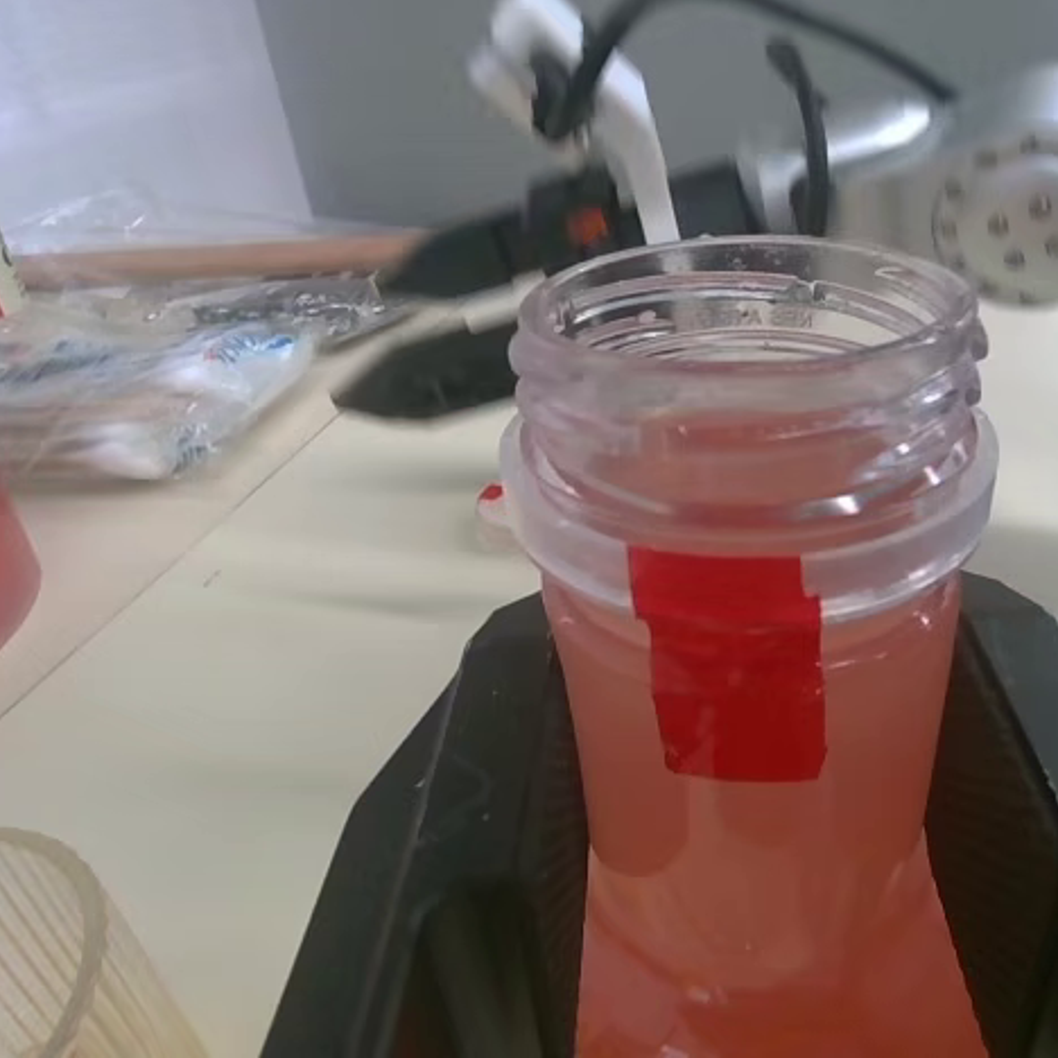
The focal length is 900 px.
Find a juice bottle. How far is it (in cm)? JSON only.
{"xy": [668, 505], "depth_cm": 5.7}
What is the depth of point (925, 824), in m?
0.076
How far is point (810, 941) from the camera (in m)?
0.074
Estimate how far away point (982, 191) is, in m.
0.246
